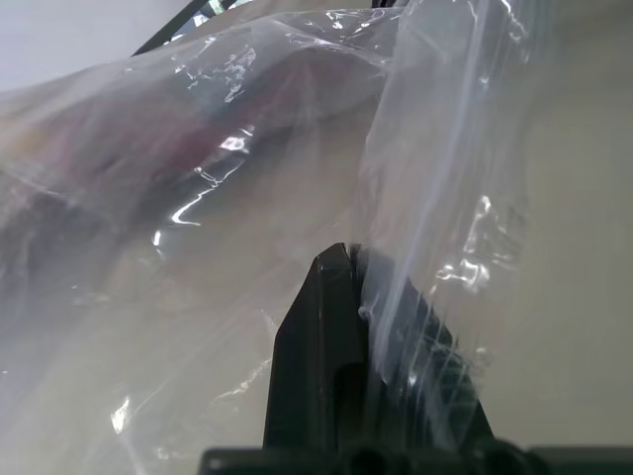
Operator: in the picture how much farther away the surface at column 47, row 422 is than the surface at column 543, row 411
Report lengths in inches.
Robot: 2.5 inches
Operator: in the picture how much farther away the surface at column 58, row 451 is than the surface at column 543, row 434
Report lengths in inches.
Robot: 2.1 inches
Operator: What distance is there between the surface at column 545, row 401 and the surface at column 58, row 451, in inches?
Robot: 6.0 inches
Operator: What's the depth to the surface at column 347, row 334, in inches?
Robot: 2.6 inches
